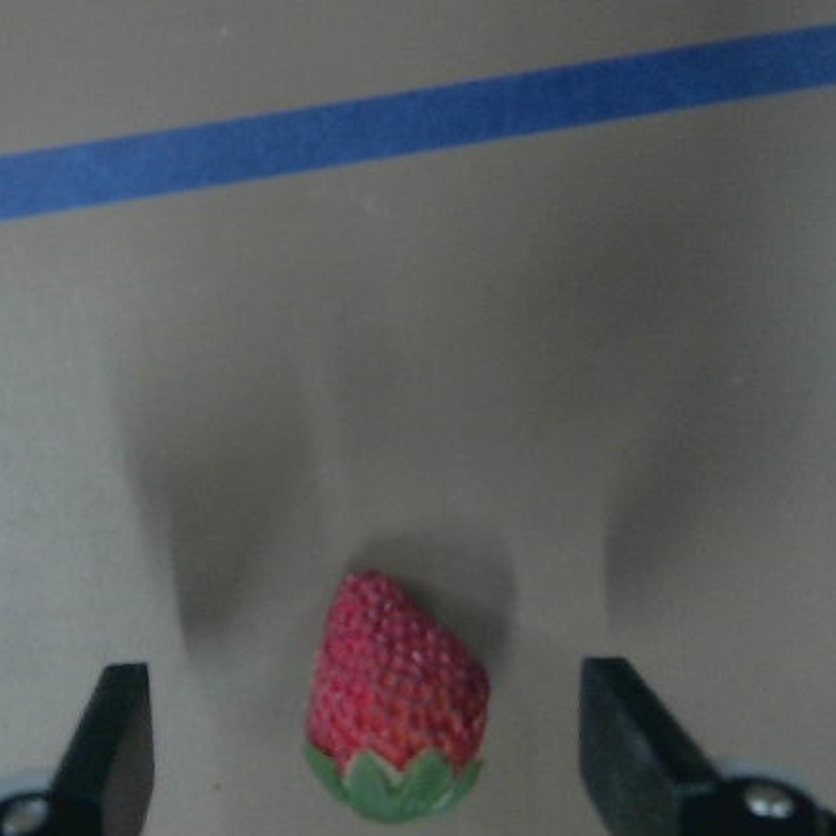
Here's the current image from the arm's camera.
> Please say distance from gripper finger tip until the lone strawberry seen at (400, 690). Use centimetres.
1.6
